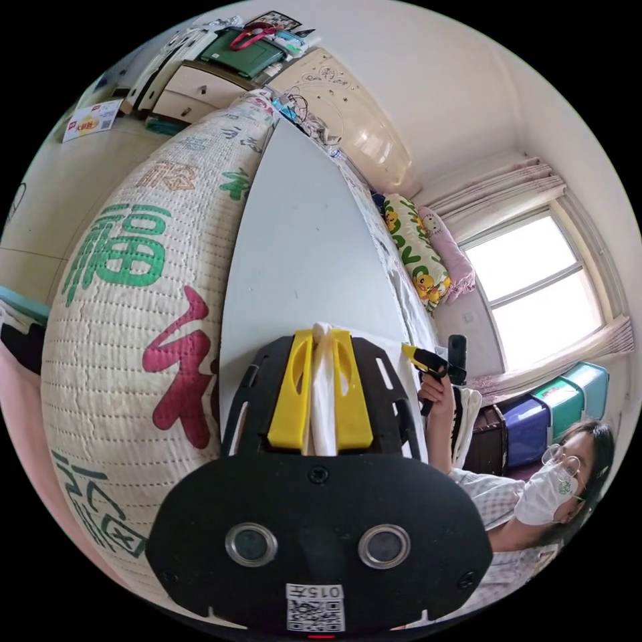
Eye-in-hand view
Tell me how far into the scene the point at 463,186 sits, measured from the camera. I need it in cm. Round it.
The depth is 152 centimetres.
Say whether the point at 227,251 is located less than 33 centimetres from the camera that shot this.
yes
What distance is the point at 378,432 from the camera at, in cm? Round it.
The depth is 6 centimetres.
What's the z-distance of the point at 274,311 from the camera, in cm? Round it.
I'd say 19 centimetres.
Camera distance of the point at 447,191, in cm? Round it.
I'd estimate 168 centimetres.
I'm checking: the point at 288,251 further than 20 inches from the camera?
no
